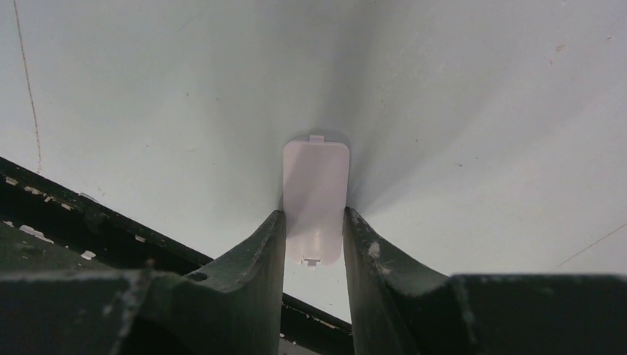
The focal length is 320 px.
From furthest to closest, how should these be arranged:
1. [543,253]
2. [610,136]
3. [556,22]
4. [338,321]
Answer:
[338,321], [543,253], [610,136], [556,22]

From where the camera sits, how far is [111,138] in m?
0.134

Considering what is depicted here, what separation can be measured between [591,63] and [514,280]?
12.7cm

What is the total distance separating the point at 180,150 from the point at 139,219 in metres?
0.045

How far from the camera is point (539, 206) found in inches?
5.79

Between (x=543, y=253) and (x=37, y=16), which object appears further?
(x=543, y=253)

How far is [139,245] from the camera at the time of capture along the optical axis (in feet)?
0.548

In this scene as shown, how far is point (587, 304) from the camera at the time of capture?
3.2cm

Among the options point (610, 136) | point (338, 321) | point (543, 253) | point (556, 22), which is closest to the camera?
point (556, 22)

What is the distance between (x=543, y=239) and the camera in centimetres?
15.7

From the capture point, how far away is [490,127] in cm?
12.9

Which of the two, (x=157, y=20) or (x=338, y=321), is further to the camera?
(x=338, y=321)

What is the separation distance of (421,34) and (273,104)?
5.9 centimetres

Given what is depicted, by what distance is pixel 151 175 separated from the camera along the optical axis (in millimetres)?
142

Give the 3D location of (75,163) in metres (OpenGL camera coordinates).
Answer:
(-0.104, 0.006, -0.140)

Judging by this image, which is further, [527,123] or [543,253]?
[543,253]

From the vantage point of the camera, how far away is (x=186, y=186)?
0.145m

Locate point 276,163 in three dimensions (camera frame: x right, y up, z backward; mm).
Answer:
(-16, 6, -138)

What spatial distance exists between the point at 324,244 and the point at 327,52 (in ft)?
0.276

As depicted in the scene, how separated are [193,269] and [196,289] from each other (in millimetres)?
144

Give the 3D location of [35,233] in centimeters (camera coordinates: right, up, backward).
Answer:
(-13.6, -2.8, -15.7)

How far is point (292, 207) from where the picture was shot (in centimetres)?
14.3

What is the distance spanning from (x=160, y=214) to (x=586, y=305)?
0.514 feet
